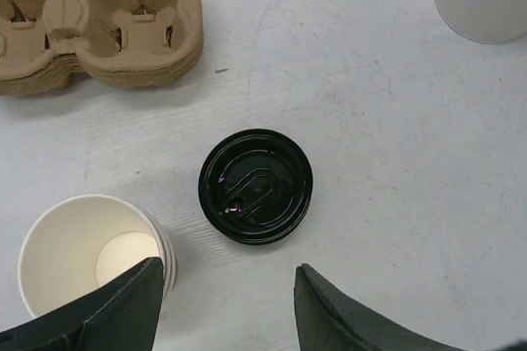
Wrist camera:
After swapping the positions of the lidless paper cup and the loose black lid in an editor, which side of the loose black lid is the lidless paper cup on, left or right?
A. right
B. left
A. right
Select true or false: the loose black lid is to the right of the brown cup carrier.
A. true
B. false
A. true
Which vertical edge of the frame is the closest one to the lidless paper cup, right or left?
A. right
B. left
B. left
